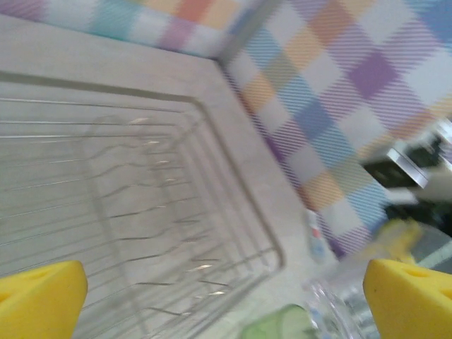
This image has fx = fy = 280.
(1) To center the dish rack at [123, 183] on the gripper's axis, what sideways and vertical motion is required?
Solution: 15.2cm to the left, 13.2cm down.
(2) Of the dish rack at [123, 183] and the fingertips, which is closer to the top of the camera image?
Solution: The dish rack at [123, 183].
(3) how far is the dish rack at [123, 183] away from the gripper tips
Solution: 36.6cm.
